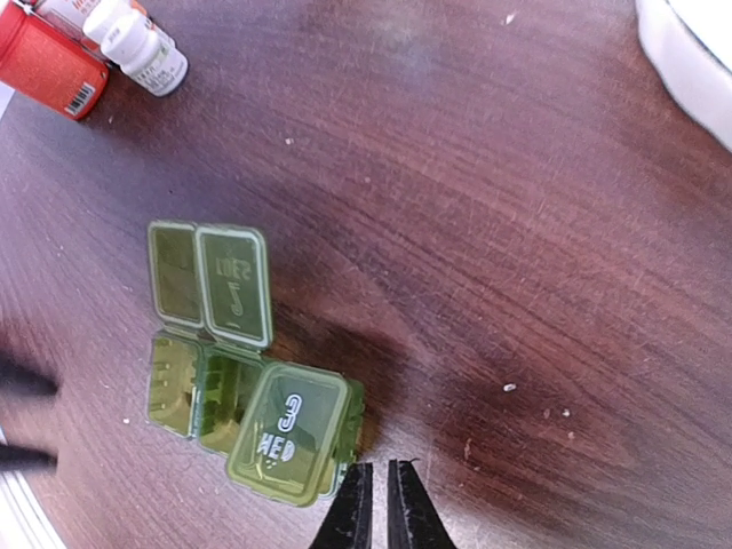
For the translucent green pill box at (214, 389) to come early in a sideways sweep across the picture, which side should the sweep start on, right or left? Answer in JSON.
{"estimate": "left"}
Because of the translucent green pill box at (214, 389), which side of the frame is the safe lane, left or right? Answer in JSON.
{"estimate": "right"}
